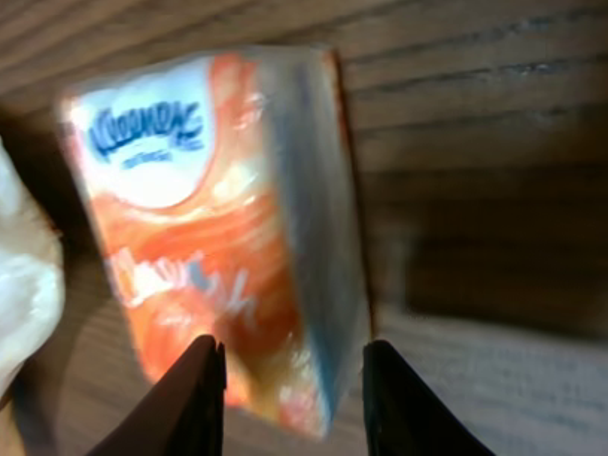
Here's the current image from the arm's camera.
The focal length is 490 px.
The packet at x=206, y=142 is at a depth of 3.1 in.
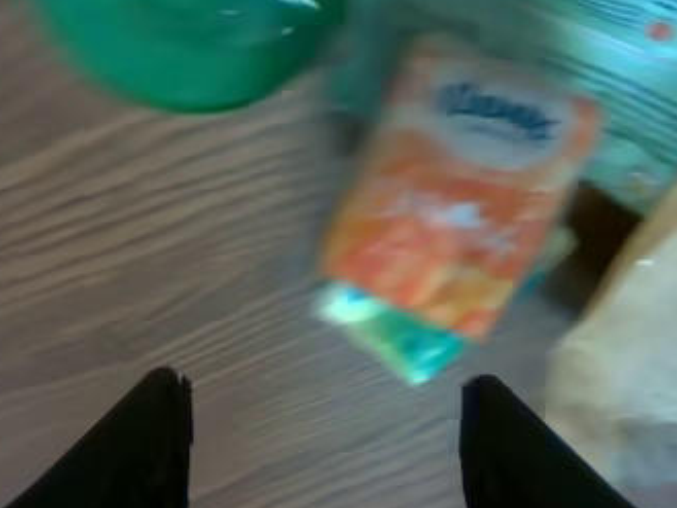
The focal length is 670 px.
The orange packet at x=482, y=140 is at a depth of 6.6 in.
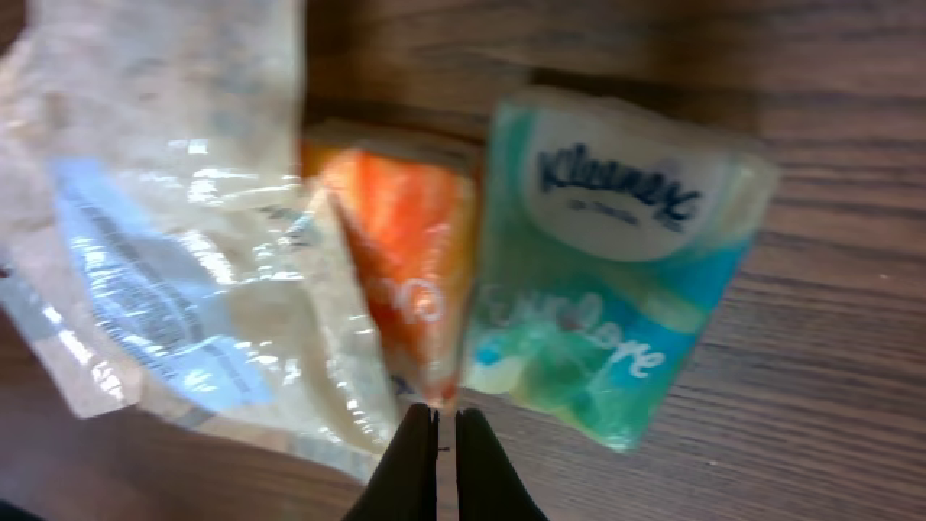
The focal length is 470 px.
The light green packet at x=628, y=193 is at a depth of 3.3 in.
